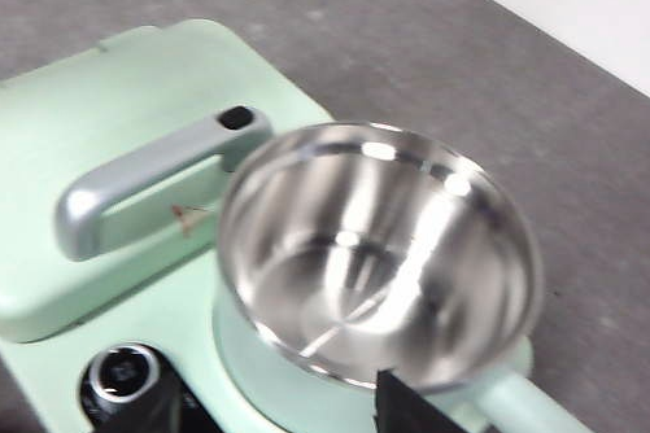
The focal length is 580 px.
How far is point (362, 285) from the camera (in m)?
0.346
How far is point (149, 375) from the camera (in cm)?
29.8
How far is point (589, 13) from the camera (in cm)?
61.4
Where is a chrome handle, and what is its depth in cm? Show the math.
Location: (230, 134)
Endpoints: (56, 236), (257, 110)
Span in pixels = √((257 − 56)² + (236 − 110)²) = 237 px
True span ≈ 13.3 cm
Distance from the camera = focal length × true span ÷ span in pixels = 580 × 13.3 ÷ 237 = 32.5 cm
